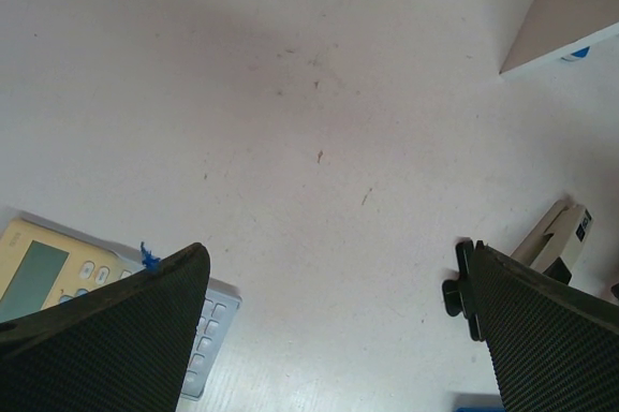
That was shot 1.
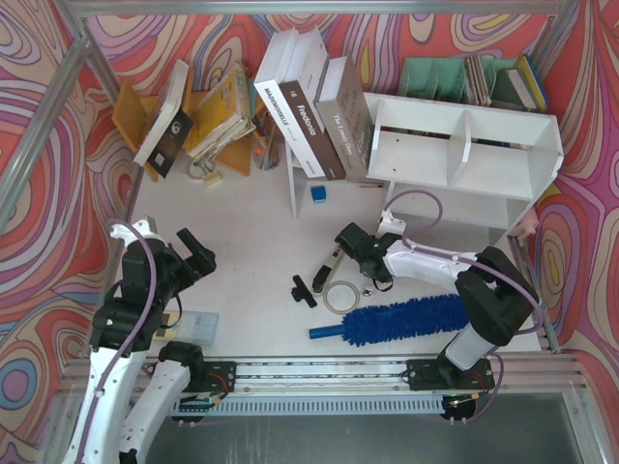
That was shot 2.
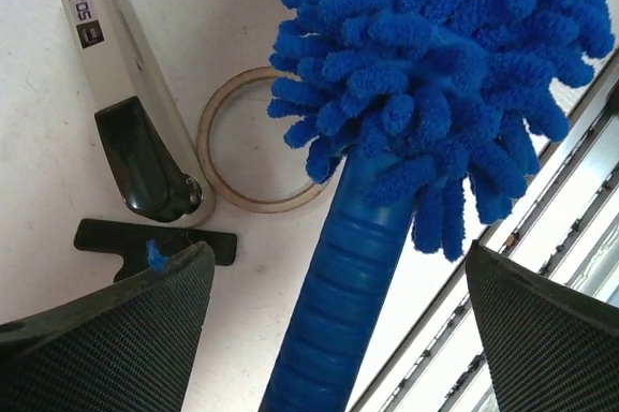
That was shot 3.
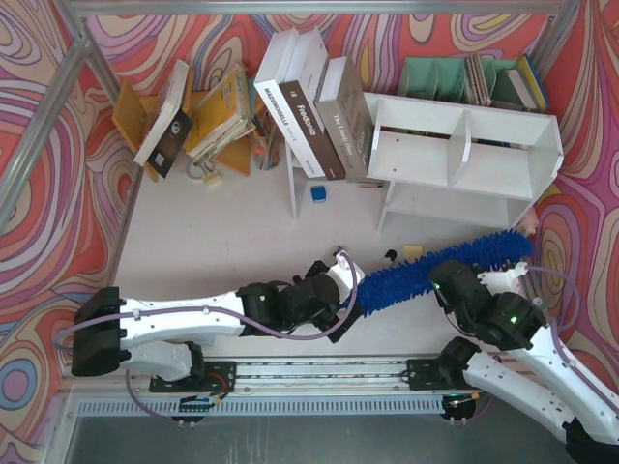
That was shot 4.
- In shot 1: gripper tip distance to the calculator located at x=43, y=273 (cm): 23.6
